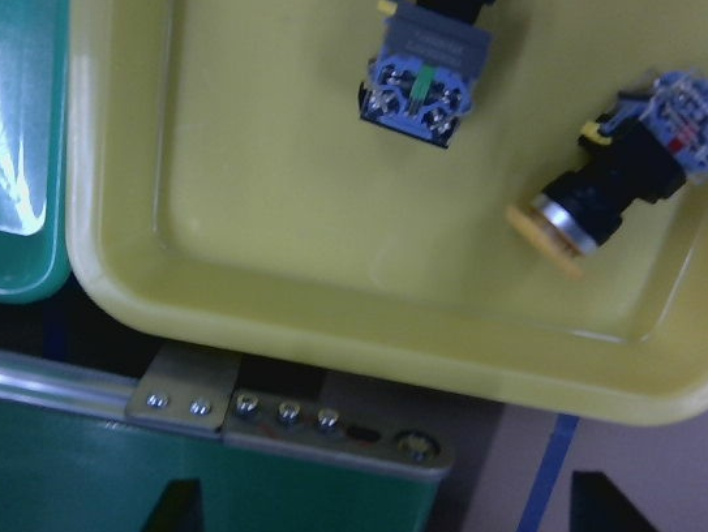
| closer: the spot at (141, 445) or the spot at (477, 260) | spot at (141, 445) |
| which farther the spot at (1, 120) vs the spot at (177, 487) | spot at (1, 120) |
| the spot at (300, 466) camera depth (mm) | 207 |
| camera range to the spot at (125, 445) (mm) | 206 |
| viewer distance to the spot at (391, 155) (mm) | 236 |
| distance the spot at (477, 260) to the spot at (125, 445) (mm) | 151 |
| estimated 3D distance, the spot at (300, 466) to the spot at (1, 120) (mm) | 175 |
